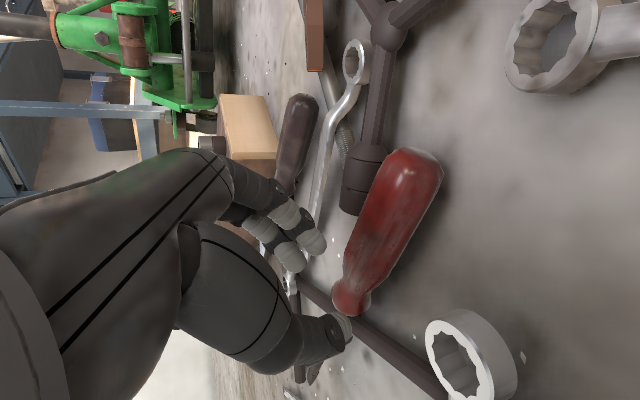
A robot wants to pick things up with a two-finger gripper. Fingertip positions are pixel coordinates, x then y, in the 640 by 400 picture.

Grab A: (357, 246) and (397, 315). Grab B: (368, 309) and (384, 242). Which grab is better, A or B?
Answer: A

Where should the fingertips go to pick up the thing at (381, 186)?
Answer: [[403, 144], [467, 191]]

